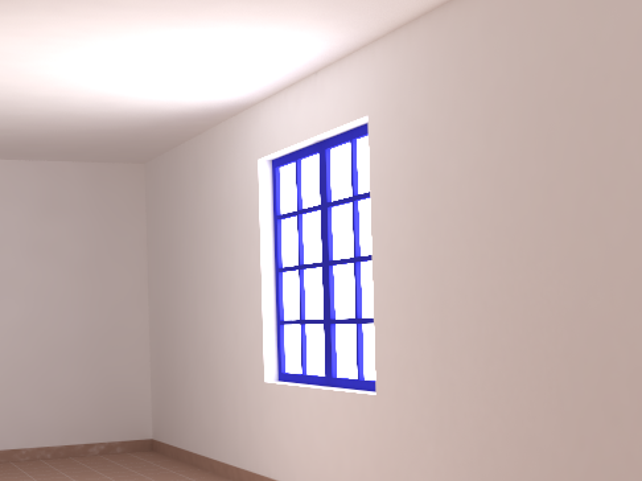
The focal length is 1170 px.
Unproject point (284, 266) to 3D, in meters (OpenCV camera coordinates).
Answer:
(-0.23, 0.17, 7.65)

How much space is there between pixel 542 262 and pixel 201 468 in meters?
4.95

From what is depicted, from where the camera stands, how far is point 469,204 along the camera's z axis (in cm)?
506

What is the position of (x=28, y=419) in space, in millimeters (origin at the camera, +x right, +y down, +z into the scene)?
(-2427, 1495, 9903)

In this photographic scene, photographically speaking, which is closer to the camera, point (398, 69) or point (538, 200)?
point (538, 200)

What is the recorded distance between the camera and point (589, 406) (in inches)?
166

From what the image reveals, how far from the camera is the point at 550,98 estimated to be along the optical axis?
14.7ft

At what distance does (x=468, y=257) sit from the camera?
5.07 meters

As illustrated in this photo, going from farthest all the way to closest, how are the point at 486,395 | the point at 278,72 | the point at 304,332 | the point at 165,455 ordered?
the point at 165,455 → the point at 304,332 → the point at 278,72 → the point at 486,395

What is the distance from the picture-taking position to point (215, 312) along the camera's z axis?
27.9 feet

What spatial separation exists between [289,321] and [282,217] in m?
0.67

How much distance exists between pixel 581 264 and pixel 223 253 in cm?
437

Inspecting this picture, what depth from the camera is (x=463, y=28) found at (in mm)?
5119

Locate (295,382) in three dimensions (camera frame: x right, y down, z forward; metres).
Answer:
(-0.16, 0.89, 7.30)

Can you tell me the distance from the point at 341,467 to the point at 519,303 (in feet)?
6.85

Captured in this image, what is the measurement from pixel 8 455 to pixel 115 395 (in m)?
0.99

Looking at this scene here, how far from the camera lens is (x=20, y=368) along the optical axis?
32.5 ft

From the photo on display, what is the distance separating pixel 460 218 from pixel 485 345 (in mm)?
586

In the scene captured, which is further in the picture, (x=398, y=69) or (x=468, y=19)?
(x=398, y=69)

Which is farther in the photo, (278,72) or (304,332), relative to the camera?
(304,332)

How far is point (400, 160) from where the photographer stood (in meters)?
5.69

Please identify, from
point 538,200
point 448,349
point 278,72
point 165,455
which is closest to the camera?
point 538,200

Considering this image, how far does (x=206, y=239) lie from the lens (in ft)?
28.6
